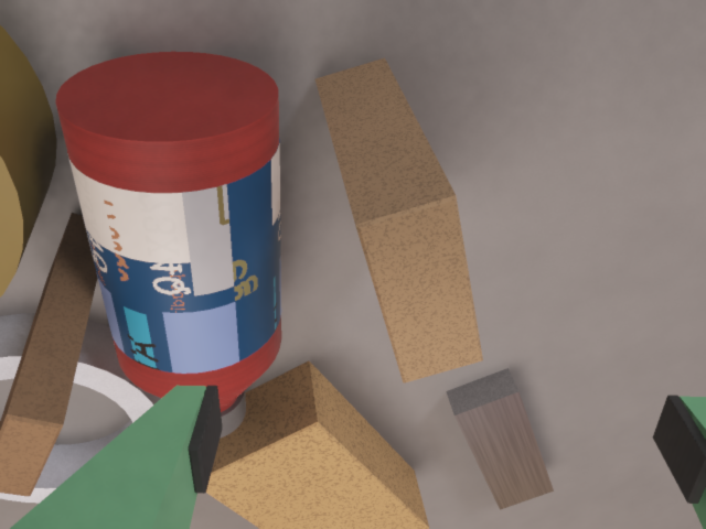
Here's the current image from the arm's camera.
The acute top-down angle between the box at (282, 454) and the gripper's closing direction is 60 deg.
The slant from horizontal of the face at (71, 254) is 90 deg.
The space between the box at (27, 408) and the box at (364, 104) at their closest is 3.5 inches.
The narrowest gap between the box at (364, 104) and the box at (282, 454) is 3.2 inches.
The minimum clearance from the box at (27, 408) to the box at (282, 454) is 3.6 inches.
